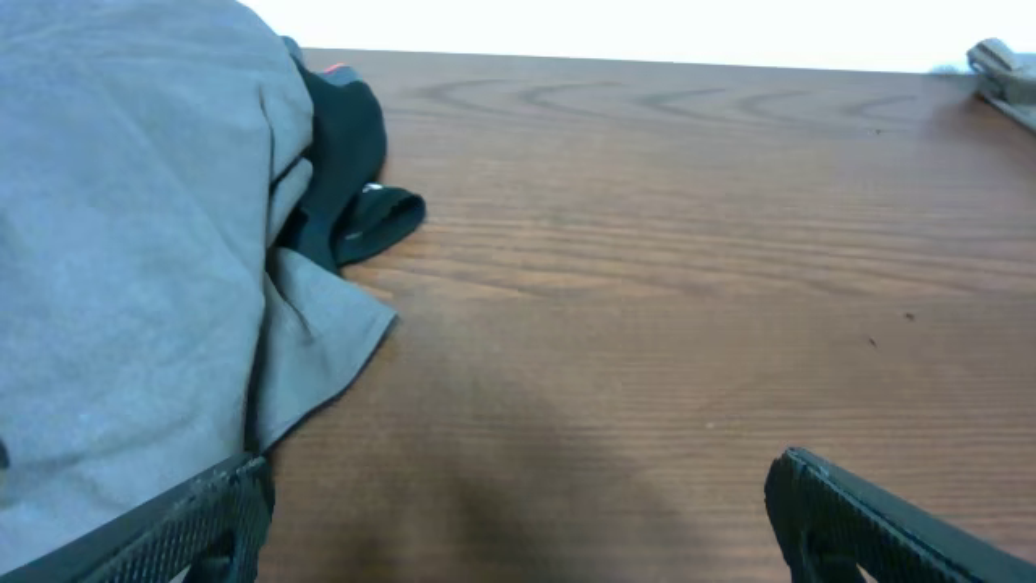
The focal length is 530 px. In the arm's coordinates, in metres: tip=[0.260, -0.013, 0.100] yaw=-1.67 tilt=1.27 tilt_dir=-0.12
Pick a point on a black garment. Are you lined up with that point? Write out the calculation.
Black garment: at (353, 217)
Going straight down, the gripper lands: below the picture
Gap right in the picture ≈ -0.089 m
Gap up in the picture ≈ 0.198 m
Picture right, in the arm's axes = (cos(yaw), sin(yaw)) = (cos(-1.67), sin(-1.67)) = (-0.099, -0.995)
Picture up, in the arm's axes = (-sin(yaw), cos(yaw)) = (0.995, -0.099)
Move = gap right × picture right + gap up × picture up = -0.089 × (-0.099, -0.995) + 0.198 × (0.995, -0.099) = (0.206, 0.069) m
Goal = tip + move = (0.260, -0.013) + (0.206, 0.069) = (0.466, 0.056) m
Length of the move = √(0.206² + 0.069²) = 0.217 m
Lined up (within 0.02 m)? 0.217 ≥ 0.02, so no
